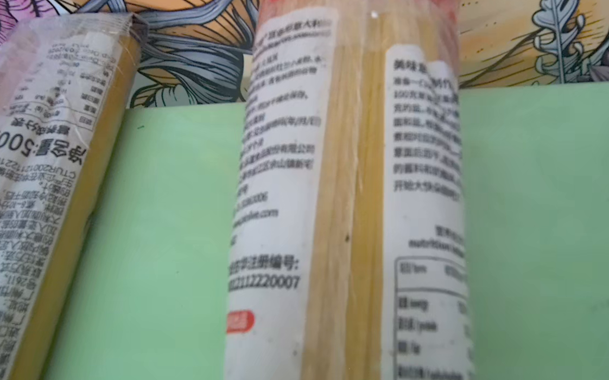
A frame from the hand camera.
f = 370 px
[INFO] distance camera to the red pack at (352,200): 3.0in.
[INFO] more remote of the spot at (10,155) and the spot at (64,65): The spot at (64,65).
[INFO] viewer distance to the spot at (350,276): 2.8in.
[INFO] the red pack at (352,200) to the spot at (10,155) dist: 5.8in.
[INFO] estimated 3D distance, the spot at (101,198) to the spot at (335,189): 5.4in.
